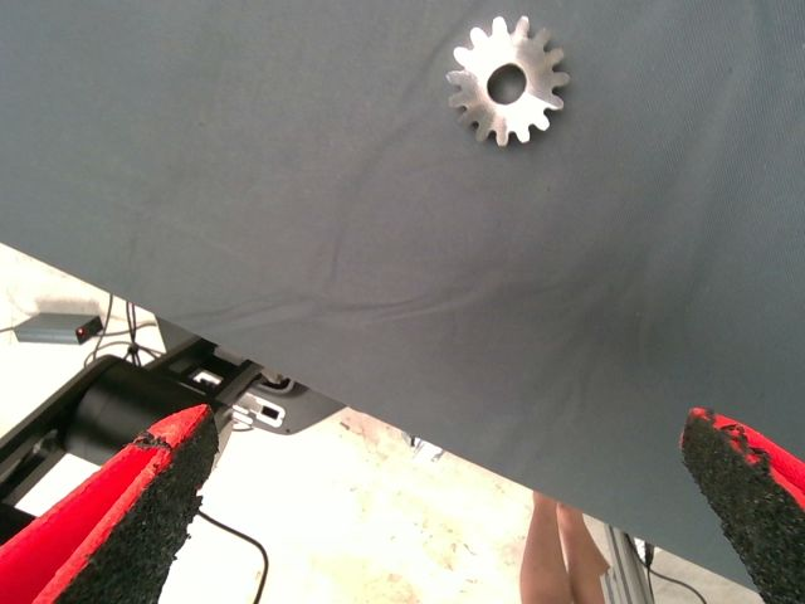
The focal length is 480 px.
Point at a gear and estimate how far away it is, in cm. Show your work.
Location: (498, 50)
Opposite edges: (473, 29), (539, 129)
Apparent span = √((539 - 473)² + (129 - 29)²) = 120 px
Physical span ≈ 4.8 cm
Depth = focal length × physical span / apparent span = 480 × 4.8 / 120 = 19.2 cm
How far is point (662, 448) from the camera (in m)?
0.297
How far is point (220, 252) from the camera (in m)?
0.289
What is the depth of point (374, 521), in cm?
169.4
